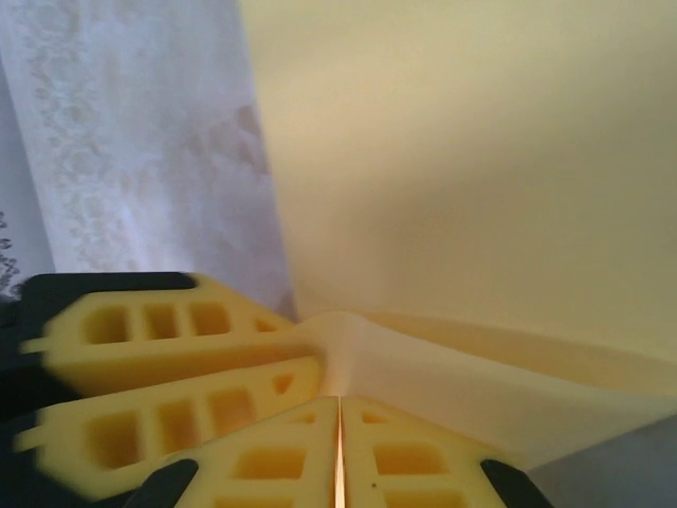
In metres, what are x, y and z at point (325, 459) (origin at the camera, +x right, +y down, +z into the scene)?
(-0.002, 0.031, 0.064)

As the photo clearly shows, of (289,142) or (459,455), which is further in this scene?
(289,142)

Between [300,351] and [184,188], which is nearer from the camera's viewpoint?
[300,351]

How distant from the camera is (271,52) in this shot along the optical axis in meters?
0.10

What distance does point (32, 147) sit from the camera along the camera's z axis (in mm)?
421

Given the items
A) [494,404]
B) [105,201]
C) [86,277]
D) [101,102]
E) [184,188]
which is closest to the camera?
[494,404]

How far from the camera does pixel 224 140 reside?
0.13 m

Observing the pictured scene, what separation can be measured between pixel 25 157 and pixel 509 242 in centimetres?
57.2

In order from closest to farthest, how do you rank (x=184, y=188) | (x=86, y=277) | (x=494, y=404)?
(x=494, y=404), (x=86, y=277), (x=184, y=188)

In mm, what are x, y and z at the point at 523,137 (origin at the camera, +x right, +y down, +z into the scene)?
(28, -18, 62)

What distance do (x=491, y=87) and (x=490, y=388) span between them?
50 millimetres

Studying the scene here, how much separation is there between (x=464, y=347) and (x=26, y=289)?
0.303 feet

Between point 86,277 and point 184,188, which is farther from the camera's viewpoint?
point 184,188

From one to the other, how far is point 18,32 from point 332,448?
428mm

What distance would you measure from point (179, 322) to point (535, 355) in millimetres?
75

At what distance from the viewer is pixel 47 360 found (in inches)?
3.09

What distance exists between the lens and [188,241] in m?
0.17

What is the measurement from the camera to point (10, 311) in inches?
3.31

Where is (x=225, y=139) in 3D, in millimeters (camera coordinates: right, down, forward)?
(-35, -37, 127)

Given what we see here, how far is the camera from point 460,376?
0.246 ft

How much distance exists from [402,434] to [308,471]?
18 mm

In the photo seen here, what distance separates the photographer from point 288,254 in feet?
0.38

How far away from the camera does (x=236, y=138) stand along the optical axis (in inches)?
4.84
